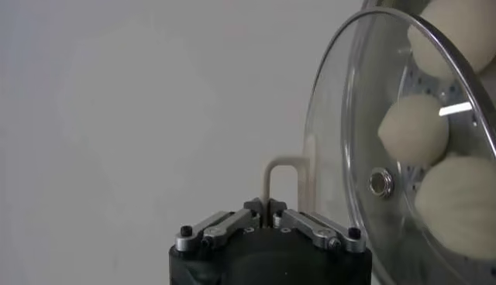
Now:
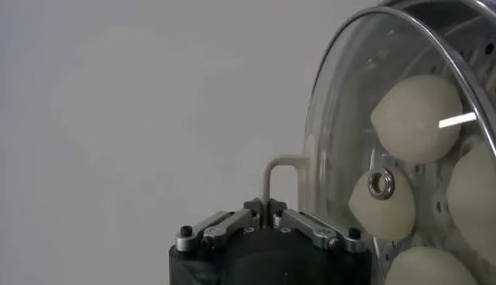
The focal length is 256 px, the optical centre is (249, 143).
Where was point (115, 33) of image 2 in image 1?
out of view
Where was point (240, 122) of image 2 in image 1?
[259, 76]
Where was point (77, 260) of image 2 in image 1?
[107, 209]
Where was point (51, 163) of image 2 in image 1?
[77, 119]
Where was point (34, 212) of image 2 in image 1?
[64, 165]
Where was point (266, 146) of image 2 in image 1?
[285, 100]
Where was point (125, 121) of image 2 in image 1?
[145, 77]
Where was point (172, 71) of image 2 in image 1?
[189, 25]
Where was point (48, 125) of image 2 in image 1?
[71, 81]
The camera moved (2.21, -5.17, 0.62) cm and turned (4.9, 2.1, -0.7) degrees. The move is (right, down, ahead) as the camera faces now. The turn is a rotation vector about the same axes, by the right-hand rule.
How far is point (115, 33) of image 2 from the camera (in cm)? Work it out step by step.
In image 1: out of view, so can't triangulate
Estimated depth ≈ 56.3 cm
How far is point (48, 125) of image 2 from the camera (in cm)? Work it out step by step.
In image 1: (71, 81)
Lens distortion: small
With the camera's turn undone = (71, 81) rotated by (-4.9, -2.1, 0.7) degrees = (61, 100)
Disparity in y = 100 − 125 = -25 px
Pixels from centre = 100 − 143 = -43 px
Depth = (focal length × move down − pixels from centre × move ahead) / disparity = (256 × (-5.17) − (-43) × 0.62) / (-25) = (-1323.52 − (-26.66)) / (-25) = -1296.86 / (-25) = 51.9 cm
